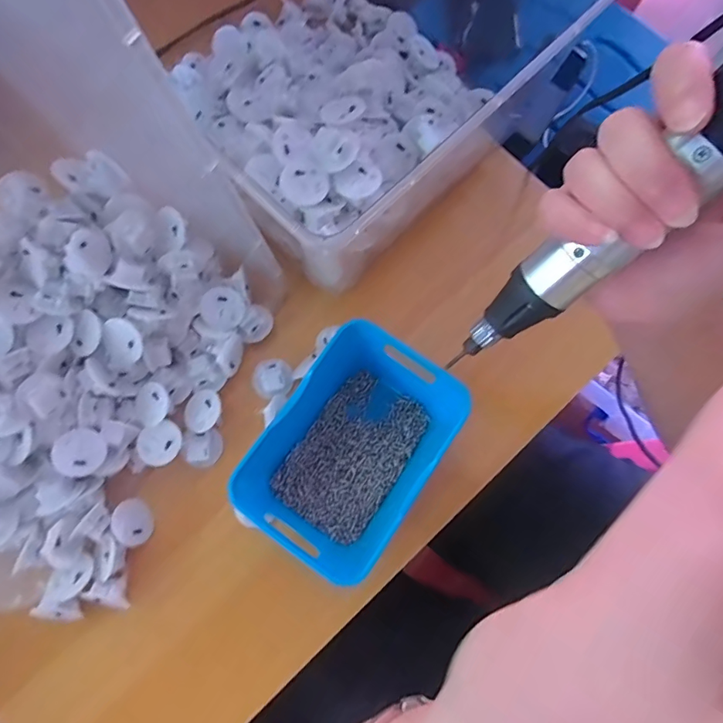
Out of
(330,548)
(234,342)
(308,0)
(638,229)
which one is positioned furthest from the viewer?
(308,0)

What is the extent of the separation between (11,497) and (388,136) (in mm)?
382

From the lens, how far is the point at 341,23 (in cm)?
50.1

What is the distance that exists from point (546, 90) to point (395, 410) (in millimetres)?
443

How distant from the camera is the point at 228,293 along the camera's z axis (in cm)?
37.4

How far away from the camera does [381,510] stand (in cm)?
35.9

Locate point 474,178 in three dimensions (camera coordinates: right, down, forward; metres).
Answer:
(0.116, -0.188, 0.494)

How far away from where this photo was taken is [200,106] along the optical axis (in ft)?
1.338

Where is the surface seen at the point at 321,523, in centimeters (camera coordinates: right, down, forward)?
(-2.9, 11.8, 35.2)

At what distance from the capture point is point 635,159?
0.178 metres

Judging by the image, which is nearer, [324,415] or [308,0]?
[324,415]

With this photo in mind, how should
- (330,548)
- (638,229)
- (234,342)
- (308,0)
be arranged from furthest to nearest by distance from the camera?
(308,0)
(234,342)
(330,548)
(638,229)

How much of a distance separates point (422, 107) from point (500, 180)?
0.132m

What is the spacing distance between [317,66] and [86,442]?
1.185 ft

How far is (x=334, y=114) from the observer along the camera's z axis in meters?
0.350

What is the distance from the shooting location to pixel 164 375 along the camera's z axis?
369 millimetres

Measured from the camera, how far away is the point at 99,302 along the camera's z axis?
35.7cm

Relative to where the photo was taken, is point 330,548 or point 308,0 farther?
point 308,0

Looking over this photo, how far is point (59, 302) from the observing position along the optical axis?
34.0 cm

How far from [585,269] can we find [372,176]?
0.182 metres

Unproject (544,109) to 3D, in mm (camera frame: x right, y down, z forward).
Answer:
(219, -303, 578)

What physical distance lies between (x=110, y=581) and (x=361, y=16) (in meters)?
0.557
